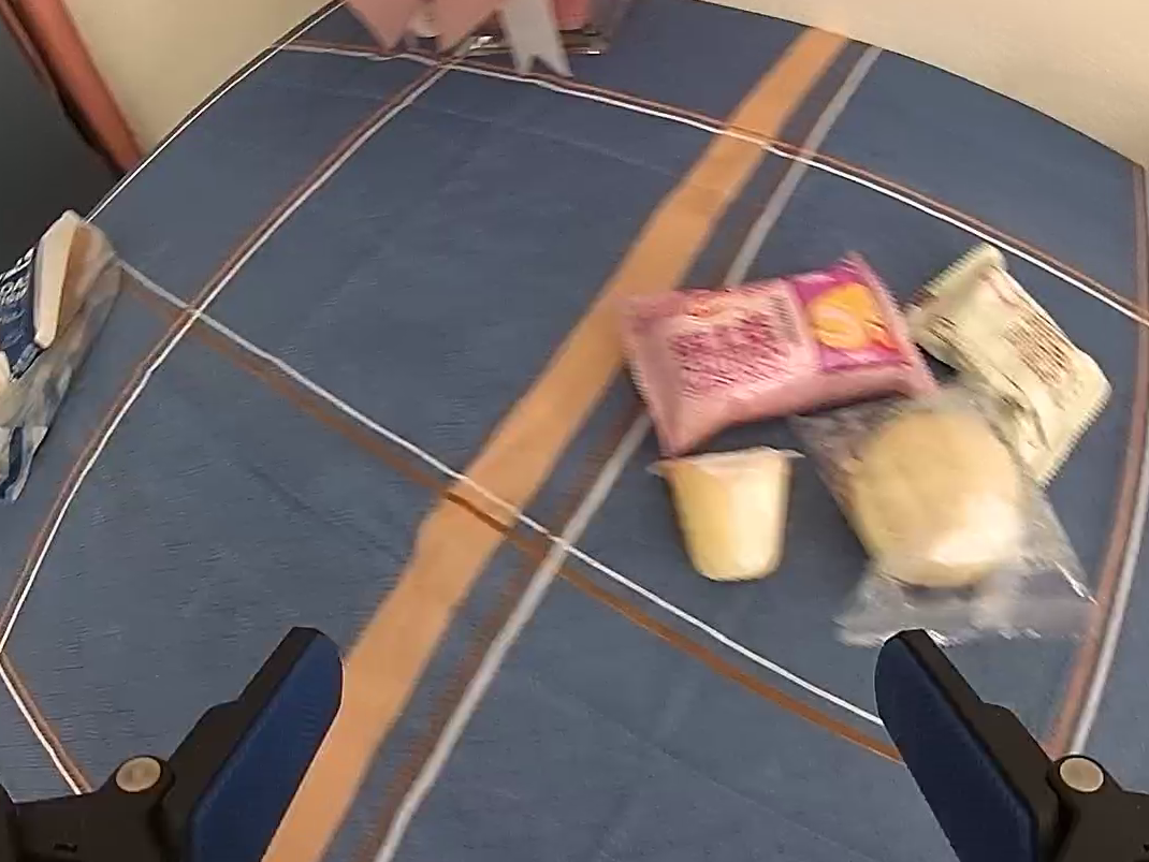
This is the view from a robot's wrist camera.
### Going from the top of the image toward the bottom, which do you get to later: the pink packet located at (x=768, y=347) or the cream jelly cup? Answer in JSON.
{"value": "the cream jelly cup"}

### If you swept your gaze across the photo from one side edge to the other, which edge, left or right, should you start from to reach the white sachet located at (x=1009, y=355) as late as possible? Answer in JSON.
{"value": "left"}

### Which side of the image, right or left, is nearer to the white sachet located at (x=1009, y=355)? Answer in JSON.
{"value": "right"}

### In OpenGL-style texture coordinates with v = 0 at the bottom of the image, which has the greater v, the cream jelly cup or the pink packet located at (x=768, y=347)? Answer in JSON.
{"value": "the pink packet"}

